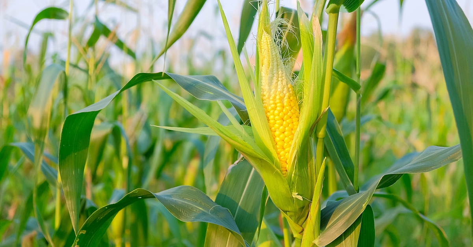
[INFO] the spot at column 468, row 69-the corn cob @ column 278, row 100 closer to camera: spot at column 468, row 69
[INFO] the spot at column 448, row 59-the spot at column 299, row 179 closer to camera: spot at column 448, row 59
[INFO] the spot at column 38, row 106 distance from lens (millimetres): 650
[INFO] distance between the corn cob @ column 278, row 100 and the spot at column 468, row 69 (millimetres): 186
